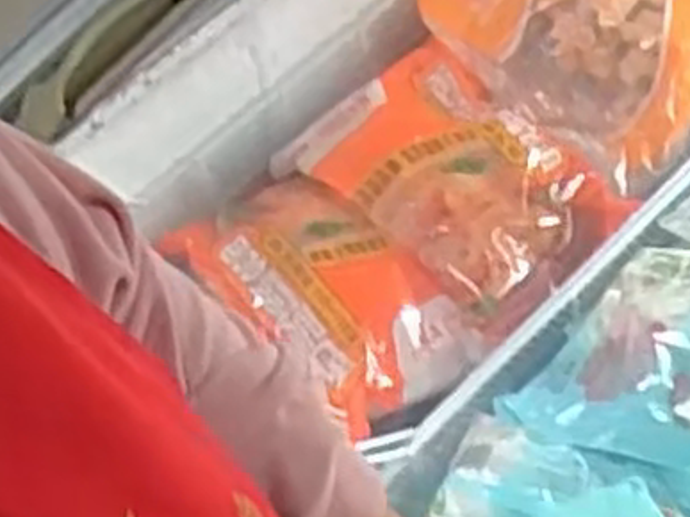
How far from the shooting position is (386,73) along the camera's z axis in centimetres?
119.0

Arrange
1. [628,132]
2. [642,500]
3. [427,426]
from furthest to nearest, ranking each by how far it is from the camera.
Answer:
[628,132]
[427,426]
[642,500]

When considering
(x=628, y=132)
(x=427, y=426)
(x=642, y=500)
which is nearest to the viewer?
(x=642, y=500)

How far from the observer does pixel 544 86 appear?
116.1cm

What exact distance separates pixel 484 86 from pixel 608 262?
0.792 feet

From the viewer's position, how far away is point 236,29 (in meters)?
1.103

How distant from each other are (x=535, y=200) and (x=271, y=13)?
0.272 m

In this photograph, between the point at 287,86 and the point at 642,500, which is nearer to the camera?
the point at 642,500

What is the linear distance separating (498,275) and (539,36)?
251mm

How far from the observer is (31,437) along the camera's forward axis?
0.275 metres

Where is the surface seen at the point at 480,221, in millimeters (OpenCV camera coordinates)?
(109, -30, 1044)

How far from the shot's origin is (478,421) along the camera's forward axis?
96.2 cm

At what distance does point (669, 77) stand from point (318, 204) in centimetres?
31.6

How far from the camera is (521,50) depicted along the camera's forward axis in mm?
1168

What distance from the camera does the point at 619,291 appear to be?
0.987 metres

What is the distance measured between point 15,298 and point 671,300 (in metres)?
0.746

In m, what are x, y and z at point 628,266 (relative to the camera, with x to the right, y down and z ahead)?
(0.222, 0.006, 1.002)

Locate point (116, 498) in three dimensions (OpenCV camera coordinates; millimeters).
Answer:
(-48, 51, 285)

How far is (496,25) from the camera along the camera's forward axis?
1179 mm

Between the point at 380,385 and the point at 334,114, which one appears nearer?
the point at 380,385

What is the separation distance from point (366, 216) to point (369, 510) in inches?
22.95

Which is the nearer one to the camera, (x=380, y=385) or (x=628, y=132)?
(x=380, y=385)

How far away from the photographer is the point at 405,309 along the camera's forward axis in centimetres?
102.0
